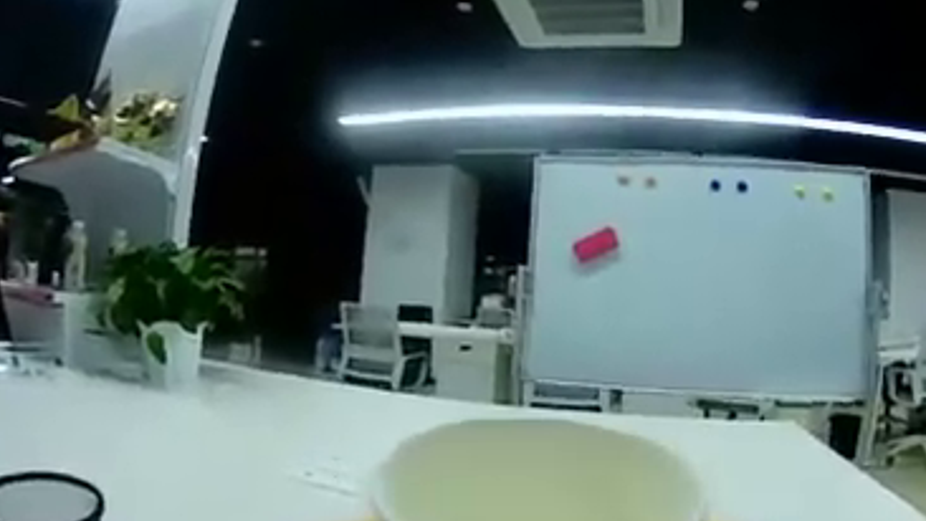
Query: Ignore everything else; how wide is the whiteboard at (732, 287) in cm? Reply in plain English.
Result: The whiteboard at (732, 287) is roughly 58.1cm across.
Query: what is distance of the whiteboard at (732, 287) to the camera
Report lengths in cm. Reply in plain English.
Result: The distance between the lens and the whiteboard at (732, 287) is 126.1cm.
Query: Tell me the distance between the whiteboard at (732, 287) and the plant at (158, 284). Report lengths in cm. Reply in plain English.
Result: The actual distance between the whiteboard at (732, 287) and the plant at (158, 284) is close to 130.0cm.
